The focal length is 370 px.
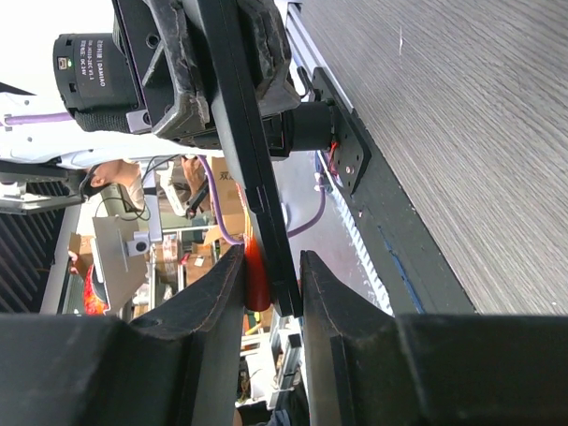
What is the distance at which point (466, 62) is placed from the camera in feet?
0.810

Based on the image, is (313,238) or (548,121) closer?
(548,121)

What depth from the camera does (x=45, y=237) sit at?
3.852 m

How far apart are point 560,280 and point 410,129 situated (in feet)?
0.554

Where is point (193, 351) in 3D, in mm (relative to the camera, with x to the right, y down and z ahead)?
(-13, 20, 52)

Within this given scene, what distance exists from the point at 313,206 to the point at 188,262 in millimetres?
3395

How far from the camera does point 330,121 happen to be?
0.450 m

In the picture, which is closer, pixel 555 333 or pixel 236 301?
pixel 555 333

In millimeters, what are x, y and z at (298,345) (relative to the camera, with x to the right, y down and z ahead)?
(30, 266, 742)

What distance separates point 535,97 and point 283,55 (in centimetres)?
18.0

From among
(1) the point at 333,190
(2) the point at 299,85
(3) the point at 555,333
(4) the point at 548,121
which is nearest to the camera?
(3) the point at 555,333

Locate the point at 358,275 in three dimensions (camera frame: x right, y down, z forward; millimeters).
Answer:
(91, 76, 447)

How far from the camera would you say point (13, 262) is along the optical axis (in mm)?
3434

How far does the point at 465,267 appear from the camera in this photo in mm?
268

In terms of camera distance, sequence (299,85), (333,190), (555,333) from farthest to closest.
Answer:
1. (299,85)
2. (333,190)
3. (555,333)

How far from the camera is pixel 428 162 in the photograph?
30.0 cm

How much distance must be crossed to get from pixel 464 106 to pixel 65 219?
14.921 ft

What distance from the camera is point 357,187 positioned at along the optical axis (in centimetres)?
42.9

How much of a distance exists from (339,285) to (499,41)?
207mm

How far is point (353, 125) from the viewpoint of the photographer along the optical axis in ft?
1.377

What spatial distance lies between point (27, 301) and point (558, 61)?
14.405ft

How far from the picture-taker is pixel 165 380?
0.165ft

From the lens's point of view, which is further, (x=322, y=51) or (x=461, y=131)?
(x=322, y=51)
